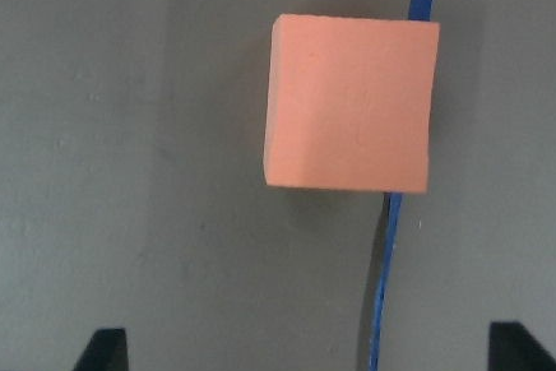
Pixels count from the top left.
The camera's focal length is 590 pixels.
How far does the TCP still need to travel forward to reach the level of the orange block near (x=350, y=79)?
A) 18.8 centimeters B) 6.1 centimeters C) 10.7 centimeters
B
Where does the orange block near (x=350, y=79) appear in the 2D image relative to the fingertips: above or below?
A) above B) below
A
